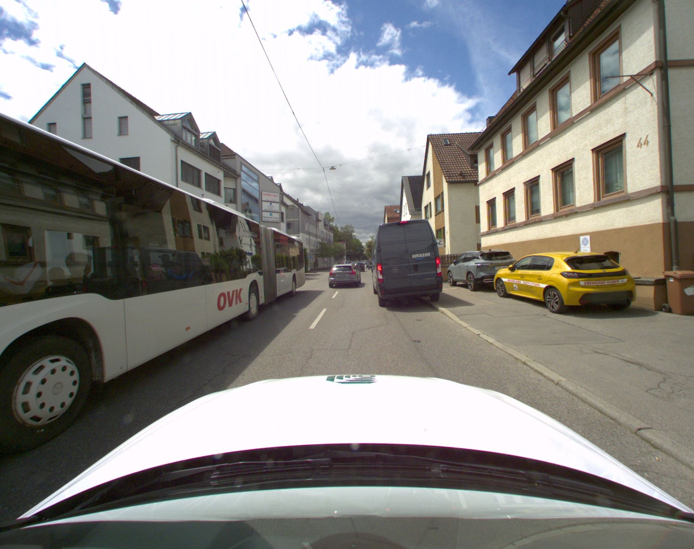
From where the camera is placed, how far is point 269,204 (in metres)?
32.1

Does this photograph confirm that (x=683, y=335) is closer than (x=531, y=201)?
Yes

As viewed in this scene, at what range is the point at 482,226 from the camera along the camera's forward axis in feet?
55.5

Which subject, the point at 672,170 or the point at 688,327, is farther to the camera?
the point at 672,170

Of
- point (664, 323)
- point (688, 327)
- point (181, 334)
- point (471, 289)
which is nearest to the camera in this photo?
point (181, 334)

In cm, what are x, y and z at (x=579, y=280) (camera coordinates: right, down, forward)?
(536, 13, 694)

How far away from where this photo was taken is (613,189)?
8601 mm

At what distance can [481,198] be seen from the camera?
55.0 ft

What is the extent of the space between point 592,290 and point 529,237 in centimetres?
617

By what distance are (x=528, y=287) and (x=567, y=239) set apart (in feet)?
10.8

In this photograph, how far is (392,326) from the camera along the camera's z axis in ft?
23.1

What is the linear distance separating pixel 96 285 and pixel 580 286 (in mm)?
8948

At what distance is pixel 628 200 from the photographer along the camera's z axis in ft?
25.5

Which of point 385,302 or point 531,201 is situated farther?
point 531,201

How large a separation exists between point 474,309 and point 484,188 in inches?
422

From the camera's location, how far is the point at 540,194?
11455mm

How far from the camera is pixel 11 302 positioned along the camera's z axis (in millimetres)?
2466

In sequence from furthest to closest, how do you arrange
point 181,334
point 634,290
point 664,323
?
point 634,290, point 664,323, point 181,334

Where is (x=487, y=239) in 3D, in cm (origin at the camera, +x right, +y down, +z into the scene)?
(766, -190, 1629)

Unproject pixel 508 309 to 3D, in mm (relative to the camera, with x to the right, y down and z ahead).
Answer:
(4261, 893, 8006)

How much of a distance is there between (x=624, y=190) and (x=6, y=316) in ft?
38.6

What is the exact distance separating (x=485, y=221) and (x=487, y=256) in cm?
602

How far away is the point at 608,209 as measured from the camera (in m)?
8.40
